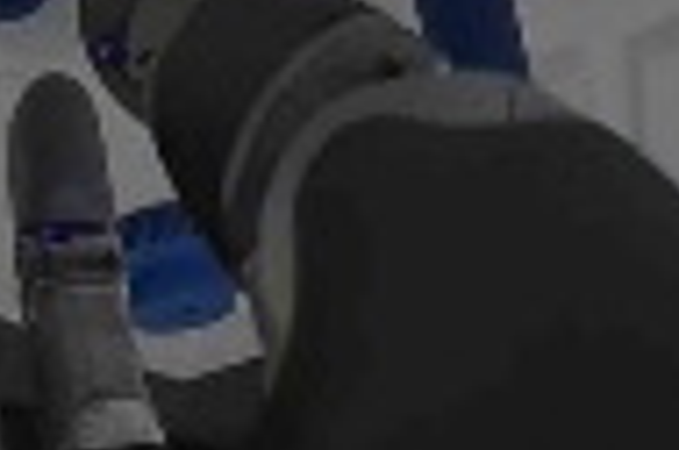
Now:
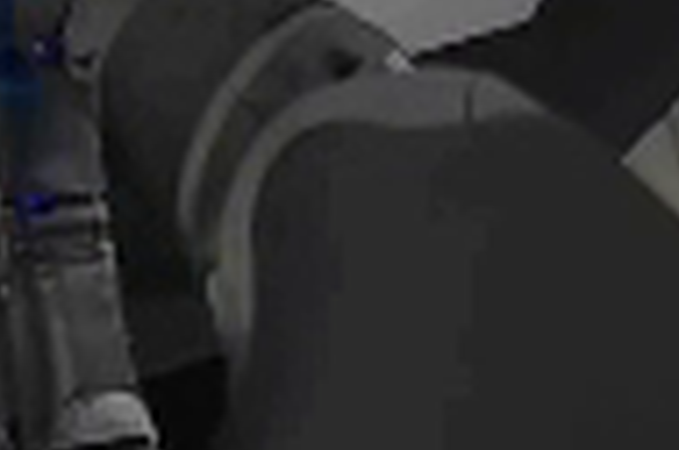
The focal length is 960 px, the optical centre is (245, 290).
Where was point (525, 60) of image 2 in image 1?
out of view
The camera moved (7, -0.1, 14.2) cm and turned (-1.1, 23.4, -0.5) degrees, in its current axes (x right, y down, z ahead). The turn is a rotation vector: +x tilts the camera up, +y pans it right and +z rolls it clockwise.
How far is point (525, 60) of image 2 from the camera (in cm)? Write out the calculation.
Same point in image 1: out of view, so can't triangulate
Depth by eye ≈ 32.2 cm
